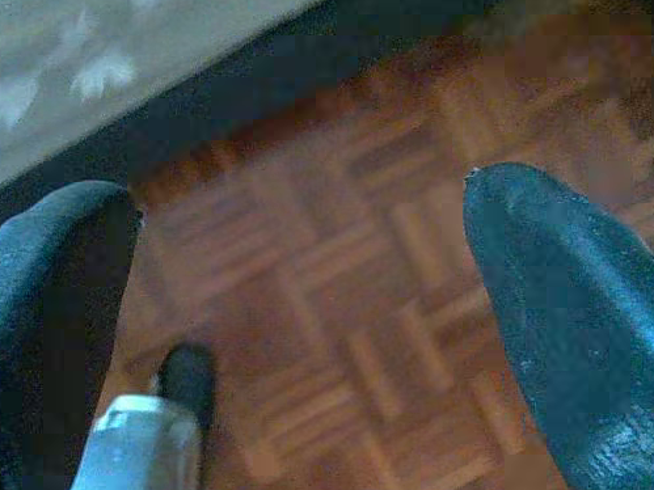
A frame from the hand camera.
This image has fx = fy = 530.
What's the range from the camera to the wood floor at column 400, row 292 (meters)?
0.645
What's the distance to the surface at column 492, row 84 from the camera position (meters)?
0.645
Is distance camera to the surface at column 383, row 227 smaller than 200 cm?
Yes.
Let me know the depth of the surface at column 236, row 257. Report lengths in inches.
24.9
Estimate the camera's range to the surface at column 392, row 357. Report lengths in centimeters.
64.5
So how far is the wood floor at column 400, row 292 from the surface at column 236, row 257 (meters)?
0.204
